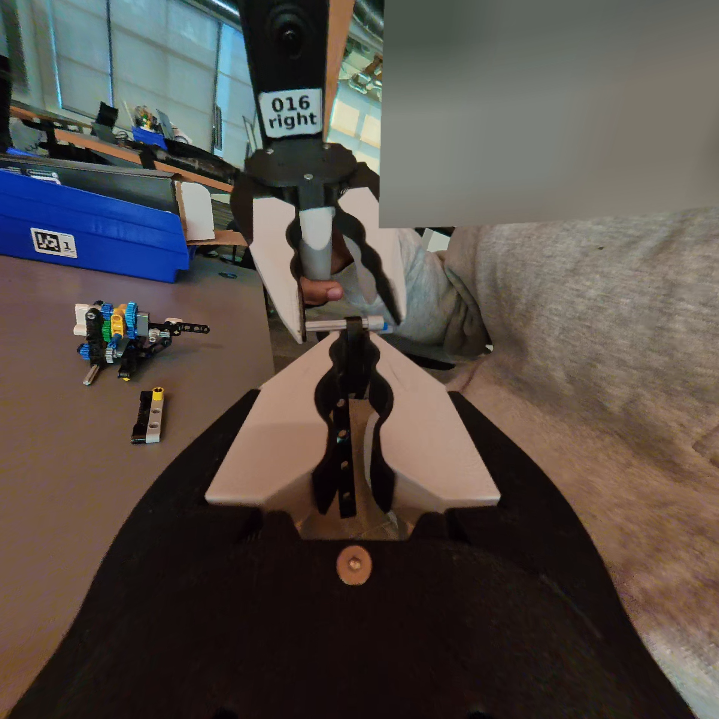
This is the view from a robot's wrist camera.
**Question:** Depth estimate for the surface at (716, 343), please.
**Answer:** 0.137 m

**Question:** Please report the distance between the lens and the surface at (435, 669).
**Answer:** 0.040 m

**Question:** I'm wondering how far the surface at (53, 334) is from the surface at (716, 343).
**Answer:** 0.470 m

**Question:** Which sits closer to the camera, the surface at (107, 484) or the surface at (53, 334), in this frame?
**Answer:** the surface at (107, 484)

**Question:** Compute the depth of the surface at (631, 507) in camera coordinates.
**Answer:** 0.130 m

